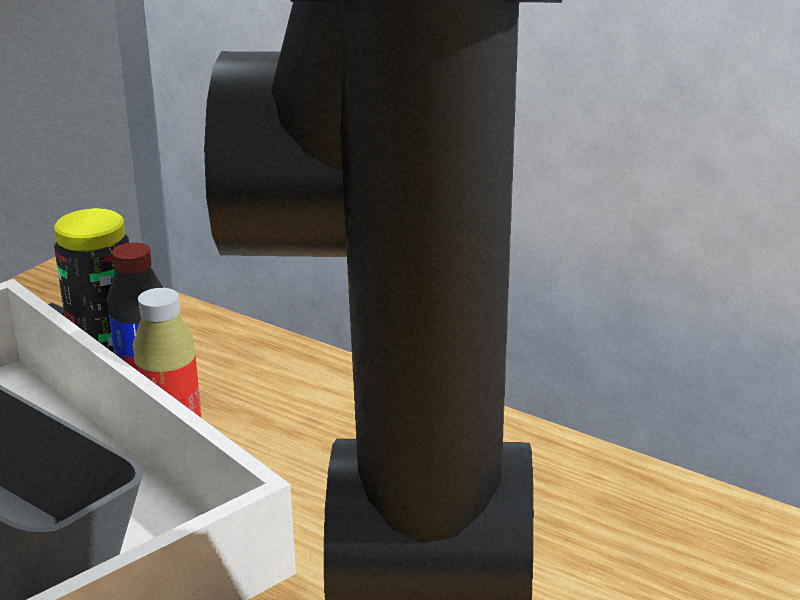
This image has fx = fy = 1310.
**Question:** in the picture how much farther away the point at [17, 256] is than the point at [18, 592]
Reply in plain English.
**Answer:** Seen from the camera, the point at [17, 256] lies further off than the point at [18, 592] by about 2437 millimetres.

**Question:** Less than 800 millimetres between the lens and the point at [238, 404]? Yes or no?
**Answer:** no

**Question:** What is the depth value of the point at [100, 429]? Reply in plain English.
**Answer:** The distance between the lens and the point at [100, 429] is 1050 millimetres.

**Question:** So how far away from us is the point at [495, 187] in this picture? Reply in plain English.
**Answer:** From the viewpoint of this photo, the point at [495, 187] is 573 millimetres away.

**Question:** What's the distance from my viewpoint to the point at [527, 53]? Reply in plain English.
**Answer:** Judging by eye, the point at [527, 53] is 1121 millimetres from the camera.

**Question:** Looking at this photo, what's the depth of the point at [58, 579]? Reply in plain English.
**Answer:** Measured from the camera, the point at [58, 579] is 818 millimetres away.

